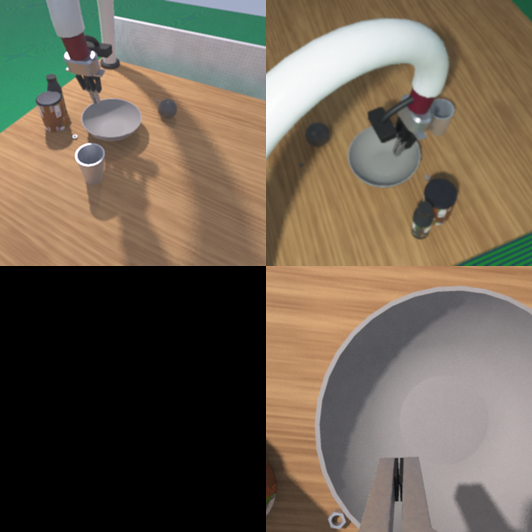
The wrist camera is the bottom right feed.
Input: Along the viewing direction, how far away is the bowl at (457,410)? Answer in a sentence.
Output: Looking through the camera, the bowl at (457,410) is about 229 millimetres away.
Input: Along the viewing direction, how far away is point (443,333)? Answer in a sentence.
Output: Looking through the camera, point (443,333) is about 213 millimetres away.
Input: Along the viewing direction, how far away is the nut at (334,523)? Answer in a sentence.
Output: Looking through the camera, the nut at (334,523) is about 231 millimetres away.
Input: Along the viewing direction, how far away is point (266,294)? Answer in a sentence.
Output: Looking through the camera, point (266,294) is about 231 millimetres away.
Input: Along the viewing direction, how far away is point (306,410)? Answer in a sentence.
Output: Looking through the camera, point (306,410) is about 232 millimetres away.
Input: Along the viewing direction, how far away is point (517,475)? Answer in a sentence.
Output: Looking through the camera, point (517,475) is about 214 millimetres away.
